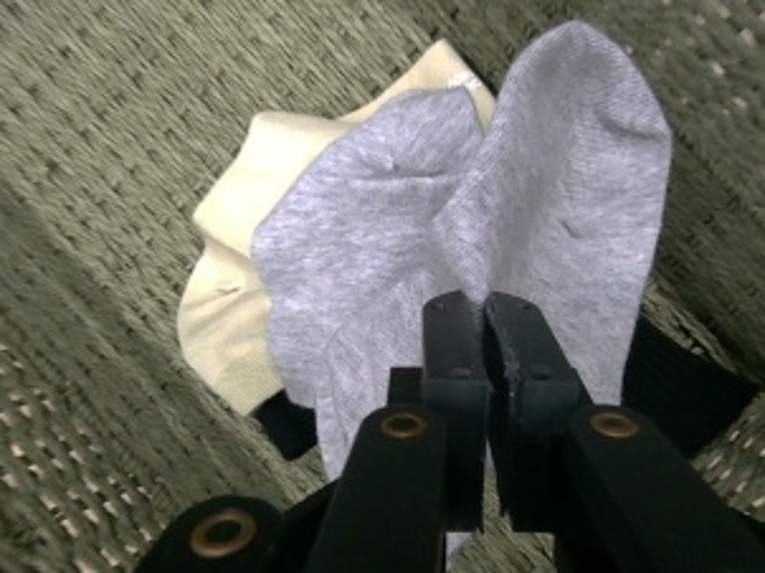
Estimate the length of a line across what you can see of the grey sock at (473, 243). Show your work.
Actual size ≈ 12.1 cm
Edges: (272, 297), (663, 192)
Size in the image = √((663 − 272)² + (297 − 192)²) = 405 px
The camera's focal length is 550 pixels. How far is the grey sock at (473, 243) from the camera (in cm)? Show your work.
Depth = focal length × actual size ÷ size in the image = 550 × 12.1 ÷ 405 = 16.4 cm
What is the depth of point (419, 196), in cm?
15.2
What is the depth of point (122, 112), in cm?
22.0
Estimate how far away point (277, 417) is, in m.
0.192
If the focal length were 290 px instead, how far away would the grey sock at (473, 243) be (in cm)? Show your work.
Depth = focal length × actual size ÷ size in the image = 290 × 12.1 ÷ 405 = 8.7 cm
